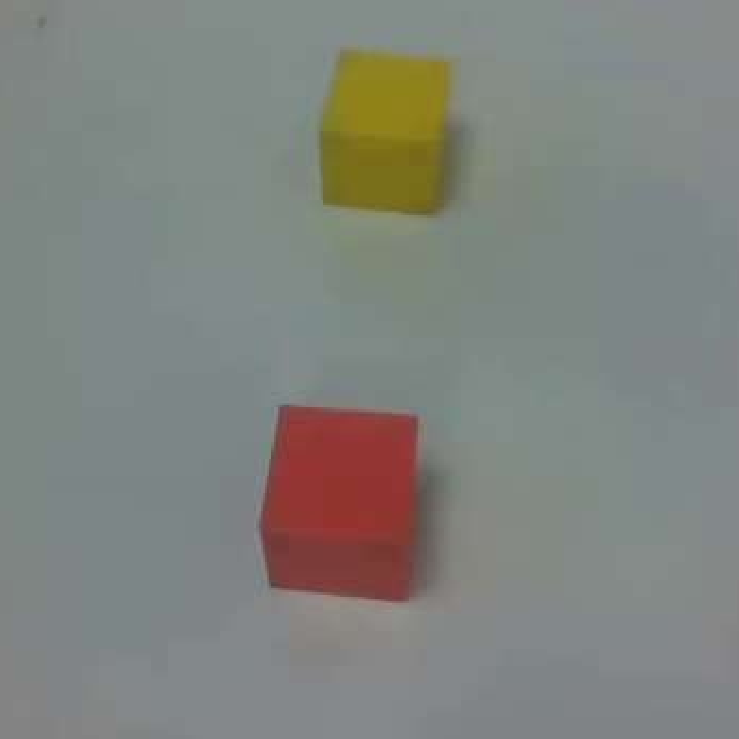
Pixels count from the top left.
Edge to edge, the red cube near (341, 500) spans 0.041 m.
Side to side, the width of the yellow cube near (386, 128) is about 0.042 m.
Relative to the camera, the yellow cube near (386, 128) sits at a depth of 0.440 m.
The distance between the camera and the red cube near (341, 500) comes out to 0.356 m.
